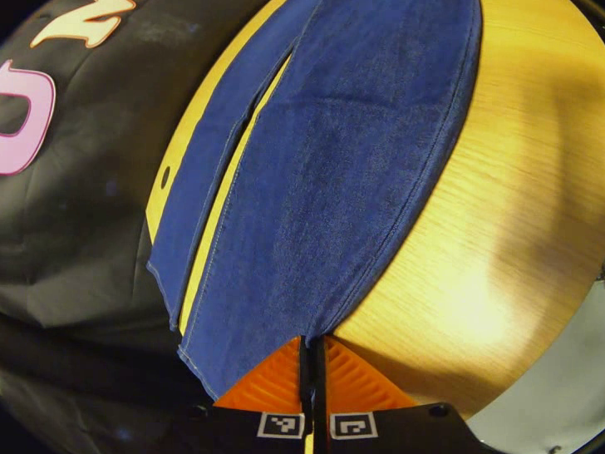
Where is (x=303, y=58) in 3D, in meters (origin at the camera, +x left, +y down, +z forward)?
(0.002, -0.175, 0.198)

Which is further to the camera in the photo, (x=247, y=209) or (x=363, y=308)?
(x=247, y=209)

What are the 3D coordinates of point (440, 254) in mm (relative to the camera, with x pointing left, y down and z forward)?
(-57, 12, 99)

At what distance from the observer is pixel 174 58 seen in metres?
0.525

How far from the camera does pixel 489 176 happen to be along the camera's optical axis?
0.087 meters

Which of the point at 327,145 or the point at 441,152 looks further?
the point at 327,145

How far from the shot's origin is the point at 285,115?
195mm

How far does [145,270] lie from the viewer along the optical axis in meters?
0.745

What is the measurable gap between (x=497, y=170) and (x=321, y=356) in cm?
12.1

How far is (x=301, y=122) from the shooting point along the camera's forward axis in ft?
0.583

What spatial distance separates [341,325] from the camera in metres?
0.129

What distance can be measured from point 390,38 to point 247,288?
0.231 metres

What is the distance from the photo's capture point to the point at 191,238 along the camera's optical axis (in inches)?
12.40

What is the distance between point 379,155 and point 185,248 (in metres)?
0.285

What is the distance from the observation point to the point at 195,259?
1.004 ft

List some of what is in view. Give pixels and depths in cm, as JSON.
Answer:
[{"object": "wooden table", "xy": [518, 204], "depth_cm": 7.6}, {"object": "jeans", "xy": [327, 145], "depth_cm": 15.5}]

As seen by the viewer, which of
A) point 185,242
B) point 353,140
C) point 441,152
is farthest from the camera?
point 185,242

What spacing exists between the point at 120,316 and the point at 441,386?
3.091 ft
